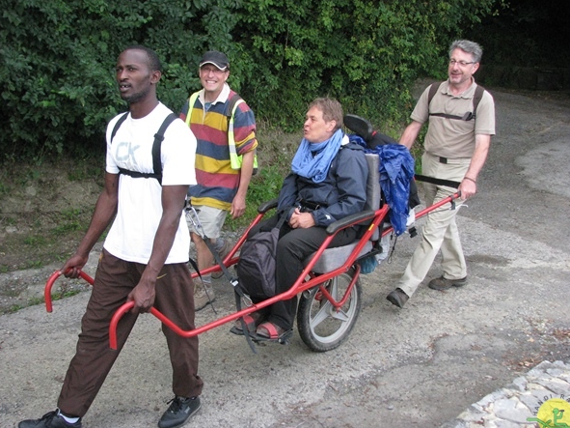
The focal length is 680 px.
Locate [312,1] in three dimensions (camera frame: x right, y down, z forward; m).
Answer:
(0.36, -2.75, 8.77)

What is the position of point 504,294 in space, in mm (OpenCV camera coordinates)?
(1870, 681, 5745)

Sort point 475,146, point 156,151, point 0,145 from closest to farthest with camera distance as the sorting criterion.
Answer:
1. point 156,151
2. point 475,146
3. point 0,145

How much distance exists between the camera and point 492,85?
53.2ft

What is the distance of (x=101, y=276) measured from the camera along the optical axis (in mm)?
3613

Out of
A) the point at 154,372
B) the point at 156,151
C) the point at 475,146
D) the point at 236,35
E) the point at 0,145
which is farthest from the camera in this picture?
the point at 236,35

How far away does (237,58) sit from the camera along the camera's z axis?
7667 millimetres

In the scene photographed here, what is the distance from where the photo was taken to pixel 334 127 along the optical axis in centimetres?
453

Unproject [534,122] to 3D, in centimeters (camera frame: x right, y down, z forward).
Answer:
(458, -168, 1239)

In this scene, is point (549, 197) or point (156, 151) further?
point (549, 197)

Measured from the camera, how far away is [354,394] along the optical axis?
13.9 ft

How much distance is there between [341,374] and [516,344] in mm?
1399

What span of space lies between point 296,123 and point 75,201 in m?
3.30

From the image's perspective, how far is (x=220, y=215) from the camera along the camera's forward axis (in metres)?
5.22

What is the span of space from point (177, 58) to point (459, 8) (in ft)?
19.1

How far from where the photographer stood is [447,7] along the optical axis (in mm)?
10247

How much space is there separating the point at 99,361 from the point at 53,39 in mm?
3644

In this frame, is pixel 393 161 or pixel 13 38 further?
pixel 13 38

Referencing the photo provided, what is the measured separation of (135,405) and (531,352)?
2.77 meters

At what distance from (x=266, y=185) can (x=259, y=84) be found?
1.32 m

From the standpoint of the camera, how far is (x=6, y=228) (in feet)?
21.7

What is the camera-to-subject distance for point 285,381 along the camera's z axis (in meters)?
4.33

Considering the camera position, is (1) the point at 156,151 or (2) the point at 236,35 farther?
(2) the point at 236,35
